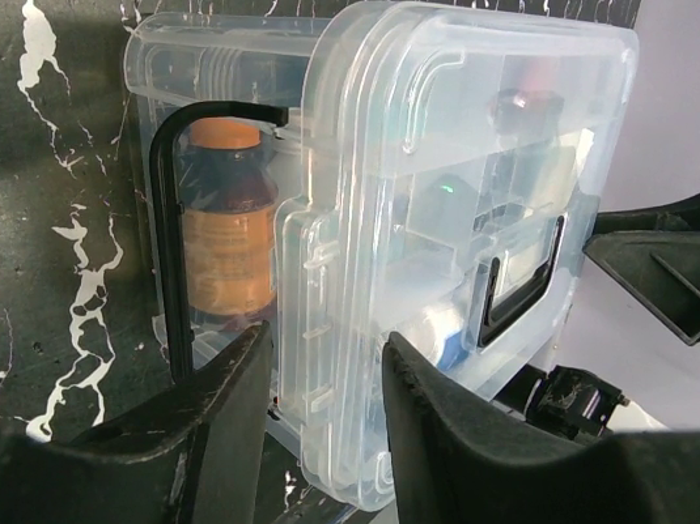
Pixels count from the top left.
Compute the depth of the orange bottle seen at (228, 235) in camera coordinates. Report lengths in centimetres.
20.7 centimetres
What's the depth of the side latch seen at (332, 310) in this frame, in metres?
0.139 metres
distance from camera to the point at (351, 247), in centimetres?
13.1 centimetres
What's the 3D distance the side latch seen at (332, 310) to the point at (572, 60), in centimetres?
14.0 centimetres
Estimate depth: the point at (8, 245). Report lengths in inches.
7.3 inches
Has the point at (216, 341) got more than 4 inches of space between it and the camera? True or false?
True
